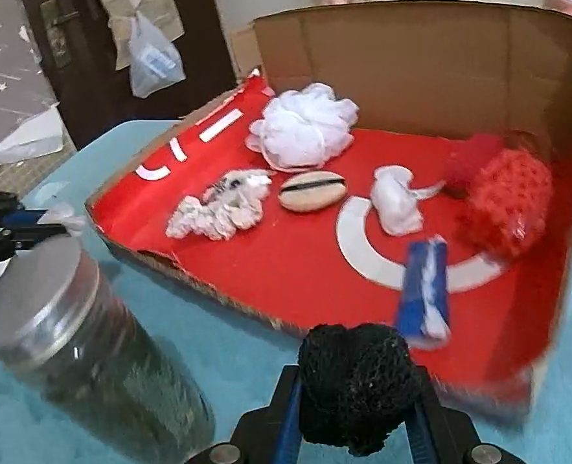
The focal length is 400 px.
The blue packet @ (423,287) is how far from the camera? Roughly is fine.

211 millimetres.

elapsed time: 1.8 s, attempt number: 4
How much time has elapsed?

The elapsed time is 1.8 s.

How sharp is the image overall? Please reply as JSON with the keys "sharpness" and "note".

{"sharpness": "soft", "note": "the picture is somewhat blurry, with smeared fine detail"}

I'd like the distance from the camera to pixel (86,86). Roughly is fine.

1265 millimetres.

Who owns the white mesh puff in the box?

I can't tell who owns it from a photo.

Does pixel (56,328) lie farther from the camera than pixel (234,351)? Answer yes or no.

No.

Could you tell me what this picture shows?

A red-bottomed cardboard box holding several small items, including a white mesh puff and a blue and white packet, sits on a blue-green surface, with a dark scrunched object near a gripper in front and a metallic cylinder to the left.

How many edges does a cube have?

A cube has 12 edges.

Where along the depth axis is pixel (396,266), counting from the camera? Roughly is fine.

252 millimetres.

